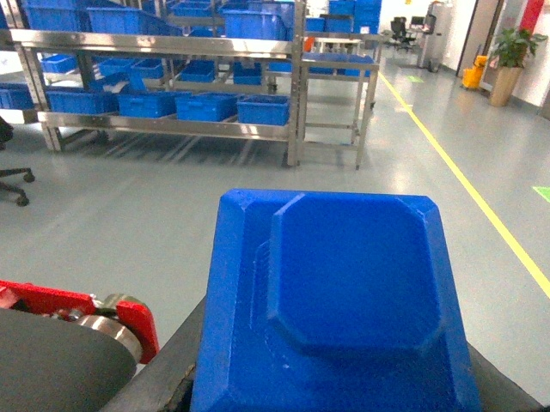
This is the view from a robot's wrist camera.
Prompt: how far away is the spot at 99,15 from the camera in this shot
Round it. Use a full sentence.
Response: Looking through the camera, the spot at 99,15 is about 88 in away.

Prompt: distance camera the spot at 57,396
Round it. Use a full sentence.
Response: From where the picture was taken, the spot at 57,396 is about 12 in away.

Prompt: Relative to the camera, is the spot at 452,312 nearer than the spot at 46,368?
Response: Yep.

